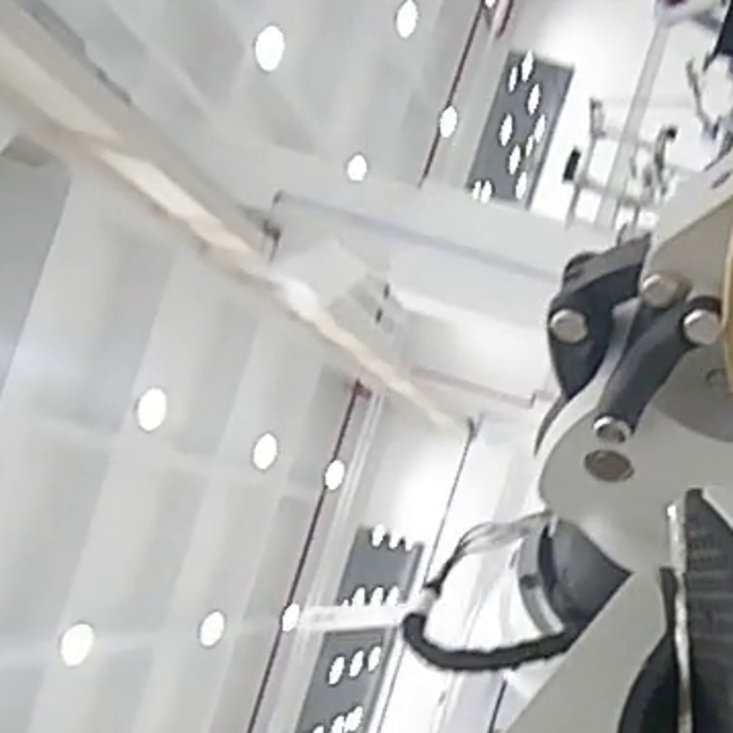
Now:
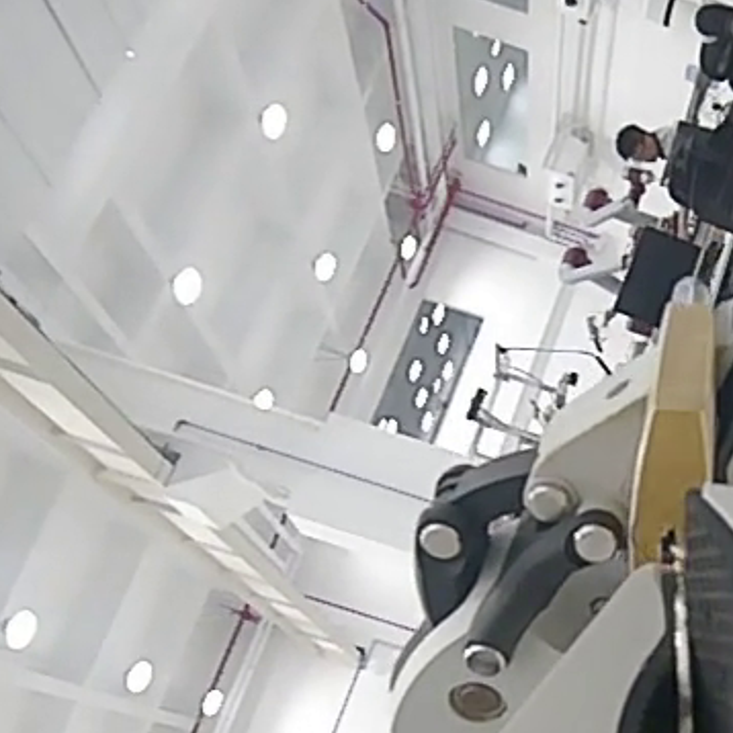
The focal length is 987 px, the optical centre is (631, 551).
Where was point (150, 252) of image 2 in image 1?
[228, 13]
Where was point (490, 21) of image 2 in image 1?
out of view
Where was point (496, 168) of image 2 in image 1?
out of view
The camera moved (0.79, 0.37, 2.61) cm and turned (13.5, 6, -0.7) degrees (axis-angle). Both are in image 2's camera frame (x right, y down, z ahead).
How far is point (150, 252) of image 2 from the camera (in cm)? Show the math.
Match in image 1: (228, 13)
Lens distortion: too large to triangulate
Estimated depth: about 522.4 cm
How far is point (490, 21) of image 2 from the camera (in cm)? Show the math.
Match in image 1: out of view, so can't triangulate
Estimated depth: about 737.3 cm
